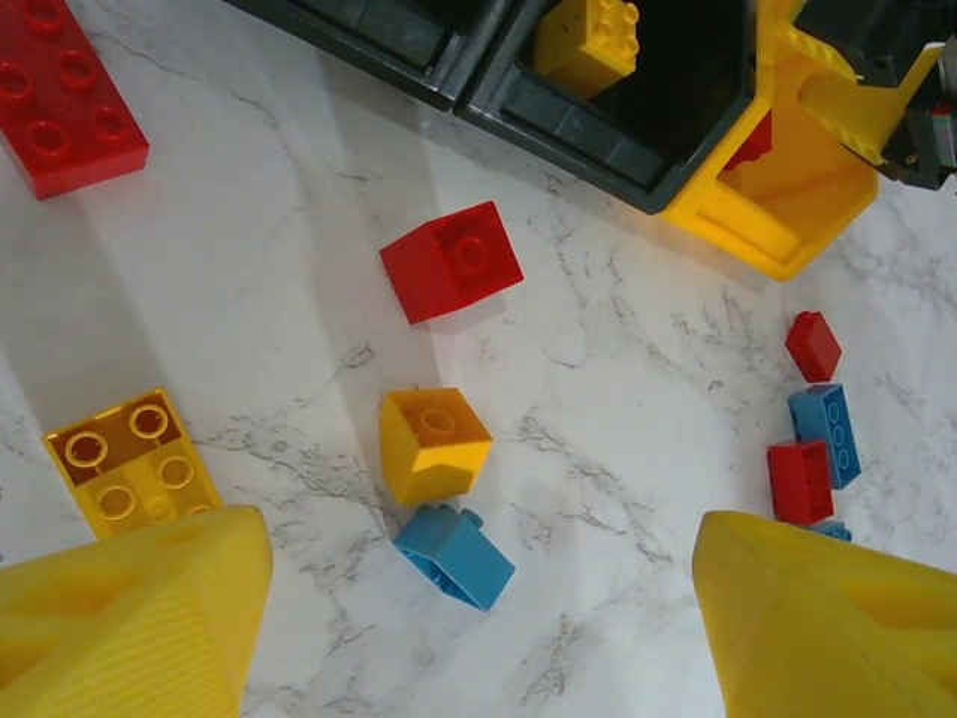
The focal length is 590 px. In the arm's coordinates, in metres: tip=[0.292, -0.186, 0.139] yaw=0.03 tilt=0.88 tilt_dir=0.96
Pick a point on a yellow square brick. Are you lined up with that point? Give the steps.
Yellow square brick: pixel (435, 443)
Spot straight below the gripper: (260, 486)
Error right in the picture ≈ 0.050 m
Error up in the picture ≈ 0.015 m
Picture right, in the arm's axes = (cos(yaw), sin(yaw)) = (cos(0.03), sin(0.03)) = (1.000, 0.030)
Picture up, in the arm's axes = (-sin(yaw), cos(yaw)) = (-0.030, 1.000)
Move = error right × picture right + error up × picture up = 0.050 × (1.000, 0.030) + 0.015 × (-0.030, 1.000) = (0.050, 0.017) m
Goal = tip + move = (0.292, -0.186) + (0.050, 0.017) = (0.342, -0.169) m
Length of the move = √(0.050² + 0.017²) = 0.053 m
Lined up (within 0.02 m)? 0.053 ≥ 0.02, so no
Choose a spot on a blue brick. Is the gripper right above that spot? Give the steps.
Blue brick: pixel (456, 555)
Spot straight below the gripper: (260, 486)
Error right in the picture ≈ 0.059 m
Error up in the picture ≈ -0.023 m
Picture right, in the arm's axes = (cos(yaw), sin(yaw)) = (cos(0.03), sin(0.03)) = (1.000, 0.030)
Picture up, in the arm's axes = (-sin(yaw), cos(yaw)) = (-0.030, 1.000)
Move = error right × picture right + error up × picture up = 0.059 × (1.000, 0.030) + (-0.023) × (-0.030, 1.000) = (0.060, -0.021) m
Goal = tip + move = (0.292, -0.186) + (0.060, -0.021) = (0.352, -0.207) m
Length of the move = √(0.060² + (-0.021)²) = 0.064 m
Lined up (within 0.02 m)? 0.064 ≥ 0.02, so no
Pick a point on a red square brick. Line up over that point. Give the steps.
Red square brick: pixel (452, 262)
Spot straight below the gripper: (260, 486)
Error right in the picture ≈ 0.049 m
Error up in the picture ≈ 0.079 m
Picture right, in the arm's axes = (cos(yaw), sin(yaw)) = (cos(0.03), sin(0.03)) = (1.000, 0.030)
Picture up, in the arm's axes = (-sin(yaw), cos(yaw)) = (-0.030, 1.000)
Move = error right × picture right + error up × picture up = 0.049 × (1.000, 0.030) + 0.079 × (-0.030, 1.000) = (0.047, 0.080) m
Goal = tip + move = (0.292, -0.186) + (0.047, 0.080) = (0.339, -0.106) m
Length of the move = √(0.047² + 0.080²) = 0.093 m
Lined up before the move (within 0.02 m)? 0.093 ≥ 0.02, so no
